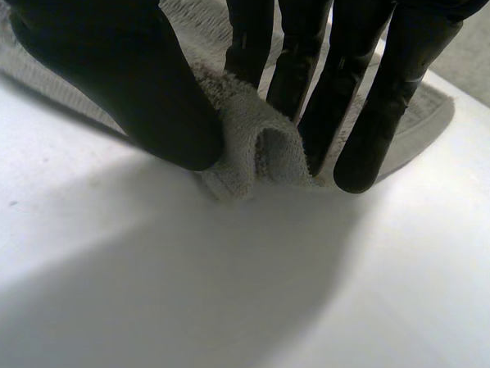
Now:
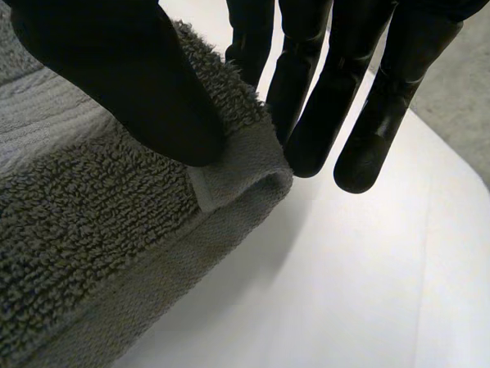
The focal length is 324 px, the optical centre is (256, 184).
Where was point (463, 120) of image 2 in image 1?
out of view
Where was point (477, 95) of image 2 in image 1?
out of view
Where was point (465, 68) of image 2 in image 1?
out of view
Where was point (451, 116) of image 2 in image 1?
out of view
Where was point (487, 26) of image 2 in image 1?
out of view
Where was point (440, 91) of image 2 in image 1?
out of view
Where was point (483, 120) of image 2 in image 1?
out of view
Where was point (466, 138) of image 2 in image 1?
out of view
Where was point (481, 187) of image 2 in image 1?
out of view
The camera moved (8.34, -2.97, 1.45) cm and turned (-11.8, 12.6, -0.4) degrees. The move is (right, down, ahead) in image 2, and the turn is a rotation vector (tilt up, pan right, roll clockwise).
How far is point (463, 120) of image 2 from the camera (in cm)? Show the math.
In image 1: out of view, so can't triangulate
Depth by eye ≈ 51.1 cm
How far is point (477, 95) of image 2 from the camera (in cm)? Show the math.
In image 1: out of view, so can't triangulate
Depth by eye ≈ 48.7 cm
